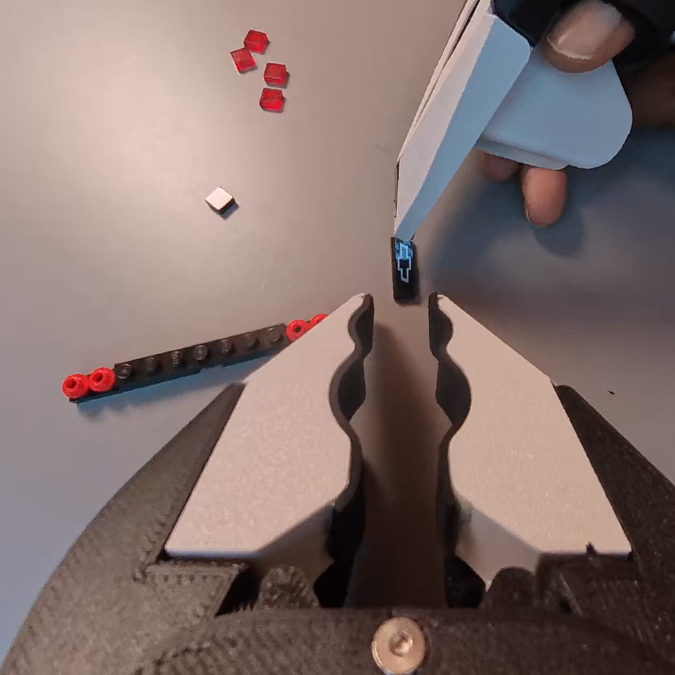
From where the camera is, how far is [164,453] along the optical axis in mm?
84

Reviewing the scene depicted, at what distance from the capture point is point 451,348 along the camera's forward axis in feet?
0.337

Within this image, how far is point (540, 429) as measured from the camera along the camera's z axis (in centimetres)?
7.9

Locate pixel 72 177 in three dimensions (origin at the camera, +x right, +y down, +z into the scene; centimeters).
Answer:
(-10.0, -6.2, 19.3)

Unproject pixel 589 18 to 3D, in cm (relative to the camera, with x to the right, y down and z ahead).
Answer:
(6.3, -7.9, 10.3)

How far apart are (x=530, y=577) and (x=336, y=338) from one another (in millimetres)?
68

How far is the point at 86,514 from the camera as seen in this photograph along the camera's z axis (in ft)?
0.493

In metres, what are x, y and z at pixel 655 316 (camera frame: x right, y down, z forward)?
(0.116, -0.007, 0.146)

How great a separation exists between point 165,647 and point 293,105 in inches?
7.60

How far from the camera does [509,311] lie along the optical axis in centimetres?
15.4

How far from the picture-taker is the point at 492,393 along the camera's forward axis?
89 millimetres

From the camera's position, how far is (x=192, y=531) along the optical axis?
0.070 meters

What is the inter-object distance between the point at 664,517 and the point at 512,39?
0.113 metres

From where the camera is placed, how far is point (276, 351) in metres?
0.159

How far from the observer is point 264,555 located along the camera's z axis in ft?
0.214

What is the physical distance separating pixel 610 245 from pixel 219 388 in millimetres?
152
